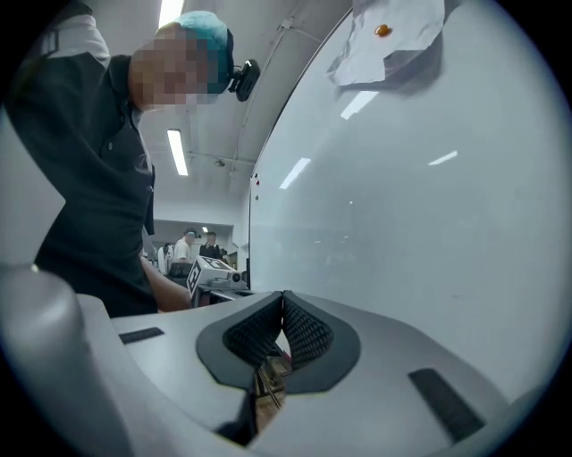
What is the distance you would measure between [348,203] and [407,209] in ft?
0.287

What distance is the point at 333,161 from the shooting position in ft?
0.728

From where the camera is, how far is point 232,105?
1.398m

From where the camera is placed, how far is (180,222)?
3.133m

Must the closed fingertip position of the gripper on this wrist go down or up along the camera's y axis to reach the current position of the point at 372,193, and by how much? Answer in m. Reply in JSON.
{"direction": "up", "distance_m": 0.098}

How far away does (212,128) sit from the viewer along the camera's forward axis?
5.468ft

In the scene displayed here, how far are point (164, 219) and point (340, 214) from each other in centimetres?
416.4

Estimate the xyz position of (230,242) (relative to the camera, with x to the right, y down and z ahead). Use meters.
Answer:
(-1.751, 0.469, 3.980)

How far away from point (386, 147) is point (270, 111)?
84.74 inches

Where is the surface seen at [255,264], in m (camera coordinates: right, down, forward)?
(-0.167, 0.197, 0.687)

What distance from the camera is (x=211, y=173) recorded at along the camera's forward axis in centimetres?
277.4

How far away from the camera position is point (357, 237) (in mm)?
178

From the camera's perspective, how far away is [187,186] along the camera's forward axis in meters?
3.104

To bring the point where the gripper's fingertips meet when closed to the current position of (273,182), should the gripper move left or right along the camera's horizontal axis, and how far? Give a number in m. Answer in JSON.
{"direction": "left", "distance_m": 0.042}

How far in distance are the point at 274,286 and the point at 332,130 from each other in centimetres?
45.7

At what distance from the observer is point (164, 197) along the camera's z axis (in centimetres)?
278.8

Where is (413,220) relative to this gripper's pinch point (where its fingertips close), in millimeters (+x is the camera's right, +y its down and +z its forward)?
(140, -60, 6)

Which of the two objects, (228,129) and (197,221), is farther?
(197,221)

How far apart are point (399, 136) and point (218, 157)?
2936 millimetres

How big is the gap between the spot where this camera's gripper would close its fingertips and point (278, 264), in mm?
314

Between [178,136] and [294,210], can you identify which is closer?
[294,210]

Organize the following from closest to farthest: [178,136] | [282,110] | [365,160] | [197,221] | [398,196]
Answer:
[398,196] → [365,160] → [282,110] → [178,136] → [197,221]

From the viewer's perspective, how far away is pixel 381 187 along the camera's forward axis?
0.482 ft

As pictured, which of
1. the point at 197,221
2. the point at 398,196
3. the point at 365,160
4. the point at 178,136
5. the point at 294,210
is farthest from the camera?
the point at 197,221

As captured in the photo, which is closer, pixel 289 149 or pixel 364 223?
pixel 364 223

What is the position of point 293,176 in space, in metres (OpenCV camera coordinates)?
(0.018, -0.140, 0.357)

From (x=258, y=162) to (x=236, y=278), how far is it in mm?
726
